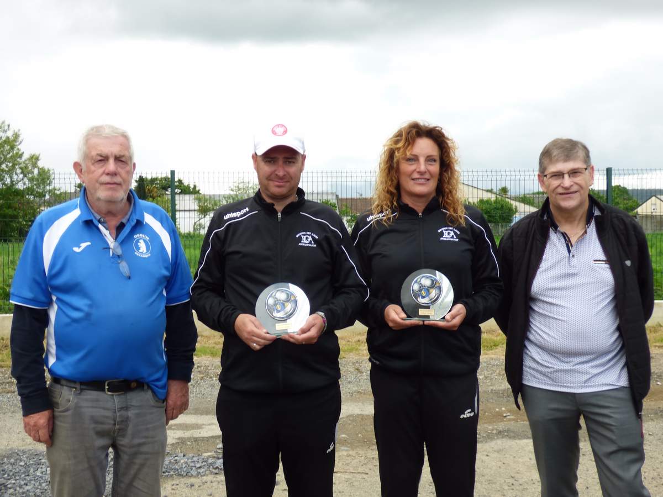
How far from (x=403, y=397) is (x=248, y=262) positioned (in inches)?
43.0

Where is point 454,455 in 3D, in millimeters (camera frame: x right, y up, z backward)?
(650, -1089, -3445)

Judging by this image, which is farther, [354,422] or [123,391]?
[354,422]

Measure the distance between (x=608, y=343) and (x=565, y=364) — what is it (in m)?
0.25

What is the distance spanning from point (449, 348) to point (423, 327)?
6.9 inches

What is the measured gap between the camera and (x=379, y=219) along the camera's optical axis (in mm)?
3664

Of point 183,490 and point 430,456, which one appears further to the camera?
point 183,490

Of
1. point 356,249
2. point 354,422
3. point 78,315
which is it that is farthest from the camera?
point 354,422

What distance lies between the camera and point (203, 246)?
3.43 metres

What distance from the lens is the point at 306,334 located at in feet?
10.2

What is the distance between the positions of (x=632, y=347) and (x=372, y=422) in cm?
348

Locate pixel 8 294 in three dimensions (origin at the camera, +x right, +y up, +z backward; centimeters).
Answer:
(-555, -78, -1126)

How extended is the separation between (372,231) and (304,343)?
0.83m

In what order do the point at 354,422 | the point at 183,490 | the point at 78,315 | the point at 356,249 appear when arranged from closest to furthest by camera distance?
1. the point at 78,315
2. the point at 356,249
3. the point at 183,490
4. the point at 354,422

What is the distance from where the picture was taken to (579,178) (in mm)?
3500

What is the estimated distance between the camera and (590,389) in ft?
11.4

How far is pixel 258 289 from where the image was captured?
3.26 meters

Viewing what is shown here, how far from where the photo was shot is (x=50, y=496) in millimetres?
4621

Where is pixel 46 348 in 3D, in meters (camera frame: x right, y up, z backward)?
(-1.43, -0.50, -3.29)

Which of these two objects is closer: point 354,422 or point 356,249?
point 356,249

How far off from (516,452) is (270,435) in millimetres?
2983

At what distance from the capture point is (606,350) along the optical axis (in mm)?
3467

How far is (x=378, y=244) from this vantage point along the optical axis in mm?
3602
